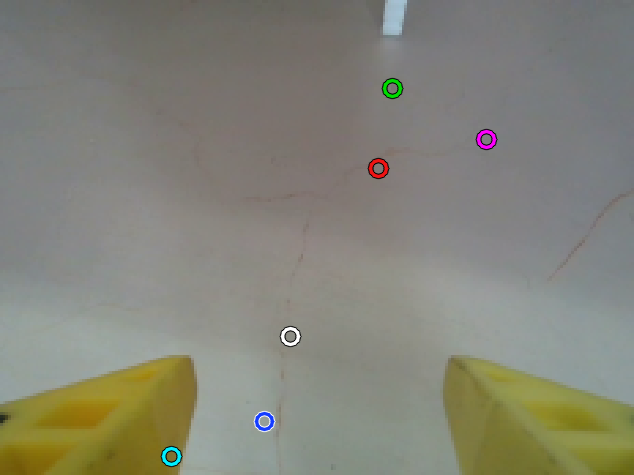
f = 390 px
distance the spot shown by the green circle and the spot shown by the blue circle 0.190 meters
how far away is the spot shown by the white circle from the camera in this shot 0.187 meters
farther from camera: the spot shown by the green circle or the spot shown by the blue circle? the spot shown by the green circle
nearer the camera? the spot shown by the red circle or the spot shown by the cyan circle the spot shown by the cyan circle
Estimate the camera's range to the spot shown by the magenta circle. 0.213 meters
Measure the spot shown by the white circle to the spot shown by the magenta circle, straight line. 0.149 meters
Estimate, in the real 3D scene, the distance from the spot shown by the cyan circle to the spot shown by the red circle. 0.167 meters
